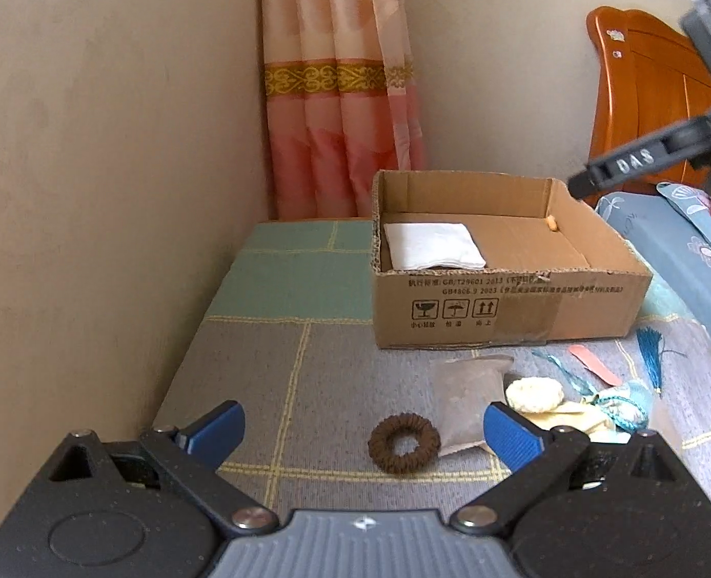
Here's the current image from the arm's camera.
The distance from the spot at pixel (570, 467) to the folded white cloth at (433, 246) is 34.0 centimetres.
The open cardboard box at (512, 298) lies at roughly 28.1 centimetres from the camera.
Between the teal tassel at (651, 355) and the folded white cloth at (433, 246), the lens is nearest to the teal tassel.
The Euclidean distance from the grey-brown pouch at (464, 398) to the pink curtain at (338, 124) measures 60.3 centimetres.
Out of the table at (318, 370) and the spot at pixel (570, 467), closest to the camera is the spot at pixel (570, 467).
The brown hair scrunchie at (403, 443) lies at roughly 24.4 centimetres from the camera.
Measured from the camera, the pink curtain at (338, 124) is 69.1 centimetres away.
From the look of it, the grey-brown pouch at (464, 398) is 24.7 centimetres from the camera.
